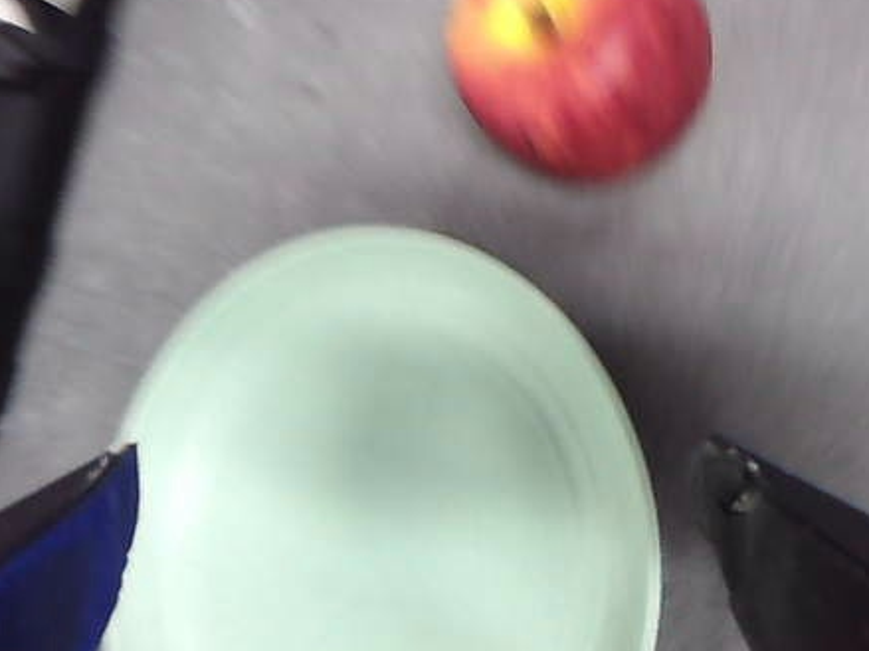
(1) Would you need to add to the apple's x-coordinate to reach the centre's x?
Solution: No.
(2) Would cropping away the left half of this picture keep the apple in view?
Solution: Yes.
